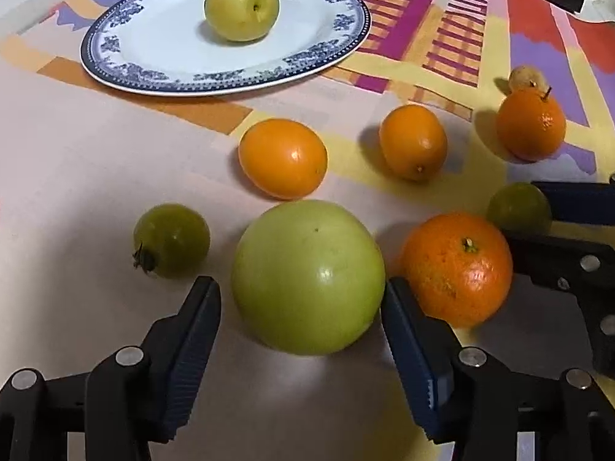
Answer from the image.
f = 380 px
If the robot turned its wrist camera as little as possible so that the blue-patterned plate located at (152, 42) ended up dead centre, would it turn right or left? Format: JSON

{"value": "left"}

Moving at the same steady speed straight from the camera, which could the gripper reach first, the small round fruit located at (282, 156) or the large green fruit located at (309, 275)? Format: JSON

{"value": "the large green fruit"}

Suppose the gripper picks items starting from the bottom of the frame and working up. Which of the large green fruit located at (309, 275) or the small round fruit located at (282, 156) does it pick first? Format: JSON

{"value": "the large green fruit"}

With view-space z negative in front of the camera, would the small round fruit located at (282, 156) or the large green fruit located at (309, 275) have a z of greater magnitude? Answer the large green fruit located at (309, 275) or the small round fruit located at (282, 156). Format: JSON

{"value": "the small round fruit"}

